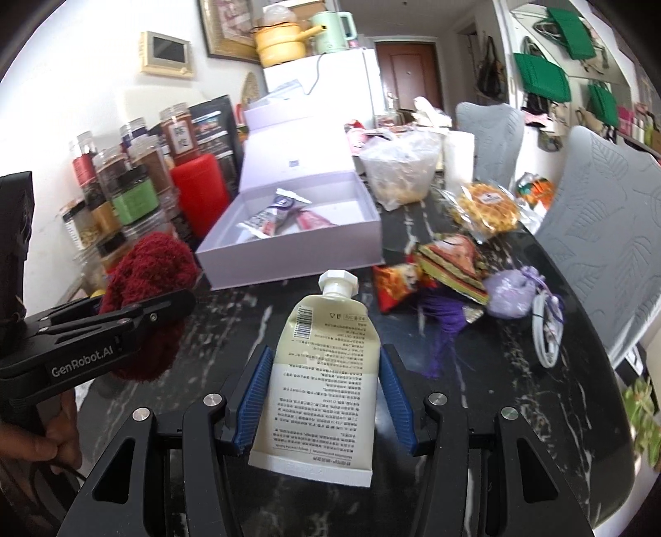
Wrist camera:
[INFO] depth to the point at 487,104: 160.8 cm
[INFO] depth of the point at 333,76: 84.1 cm
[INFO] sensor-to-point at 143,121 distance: 32.8 cm
